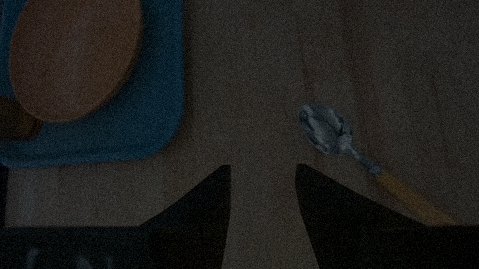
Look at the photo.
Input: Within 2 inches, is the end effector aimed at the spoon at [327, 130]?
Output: no
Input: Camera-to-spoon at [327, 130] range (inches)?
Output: Around 9.4 inches.
